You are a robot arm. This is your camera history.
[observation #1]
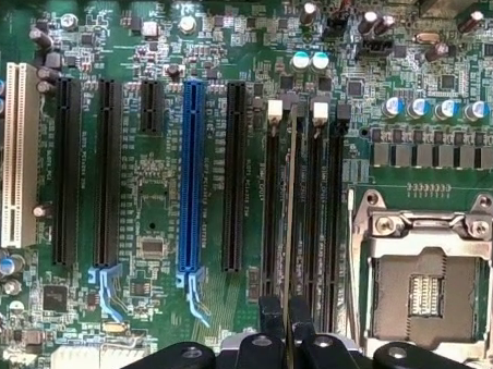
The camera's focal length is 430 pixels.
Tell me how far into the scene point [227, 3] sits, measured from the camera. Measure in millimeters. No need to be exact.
I'd estimate 210 millimeters.
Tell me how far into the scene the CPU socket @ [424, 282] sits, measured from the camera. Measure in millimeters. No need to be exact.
Estimated at 207 millimeters.
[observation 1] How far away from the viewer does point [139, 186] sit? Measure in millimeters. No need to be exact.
About 211 millimeters from the camera.
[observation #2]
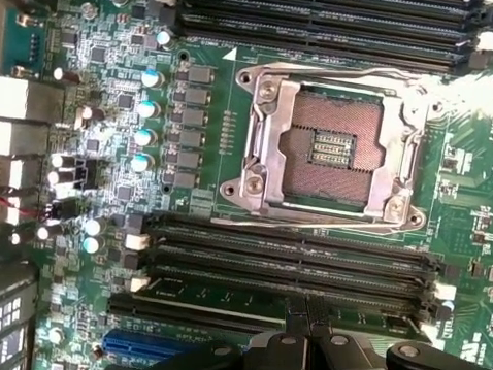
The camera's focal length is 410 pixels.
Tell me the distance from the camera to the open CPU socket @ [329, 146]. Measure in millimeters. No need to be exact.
Depth: 196 millimeters.
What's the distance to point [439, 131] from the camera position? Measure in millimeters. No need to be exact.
Estimated at 189 millimeters.
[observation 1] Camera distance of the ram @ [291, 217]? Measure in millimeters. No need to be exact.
It's about 204 millimeters away.
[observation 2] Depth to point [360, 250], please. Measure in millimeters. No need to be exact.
Approximately 196 millimeters.
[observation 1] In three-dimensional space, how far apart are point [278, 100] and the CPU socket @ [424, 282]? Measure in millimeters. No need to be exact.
Straight line: 114 millimeters.
